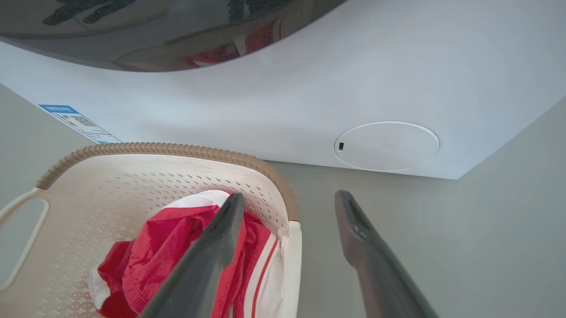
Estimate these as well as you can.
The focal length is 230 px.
Tell me how far into the scene the point at (393, 115) sits, measured from the camera.
A. 4.8 inches B. 9.3 inches
Answer: B.
Tell me how far into the scene the point at (51, 308) sits, measured from the camera.
A. 14.2 inches B. 8.8 inches C. 5.5 inches
Answer: B.
Tell me how far into the scene the point at (507, 204) sits, measured from the camera.
A. 25.2 inches B. 11.6 inches
Answer: B.
